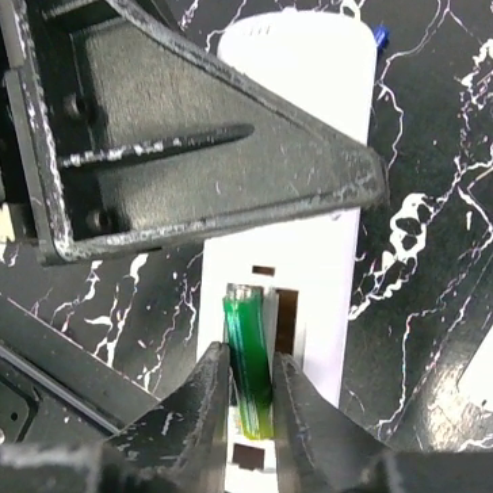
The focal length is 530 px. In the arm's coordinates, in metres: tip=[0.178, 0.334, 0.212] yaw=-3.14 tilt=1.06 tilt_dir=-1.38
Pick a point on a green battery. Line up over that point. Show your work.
Green battery: pixel (244, 301)
Spot straight below the gripper: (253, 370)
Error right in the image ≈ -0.001 m
Error up in the image ≈ 0.018 m
Image right, in the arm's axes = (cos(yaw), sin(yaw)) = (cos(-3.14), sin(-3.14)) = (-1.000, -0.002)
Image up, in the arm's axes = (-sin(yaw), cos(yaw)) = (0.002, -1.000)
Move = error right * image right + error up * image up = -0.001 * (-1.000, -0.002) + 0.018 * (0.002, -1.000) = (0.001, -0.018) m
New position = tip + move = (0.178, 0.334) + (0.001, -0.018) = (0.179, 0.316) m
Distance to move = sqrt(0.001^2 + (-0.018)^2) = 0.018 m
Lined up already (within 0.02 m)? 0.018 < 0.02, so yes
